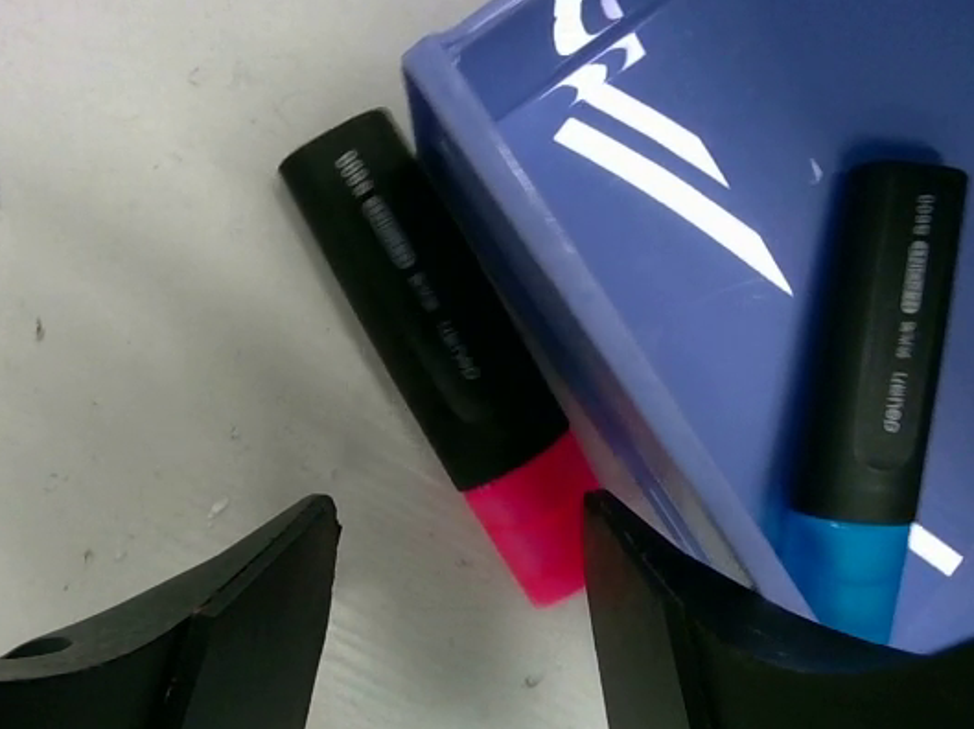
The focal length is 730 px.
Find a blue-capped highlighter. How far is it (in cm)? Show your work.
Position in the image: (868, 422)
Edges: (812, 387), (932, 407)
Apparent span = sqrt((932 - 812)^2 + (407 - 387)^2) = 122 px
Physical span: about 2.4 cm
Depth = focal length * physical span / apparent span = 730 * 2.4 / 122 = 14.4 cm
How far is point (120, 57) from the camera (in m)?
0.14
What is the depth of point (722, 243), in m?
0.16
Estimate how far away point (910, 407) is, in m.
0.15
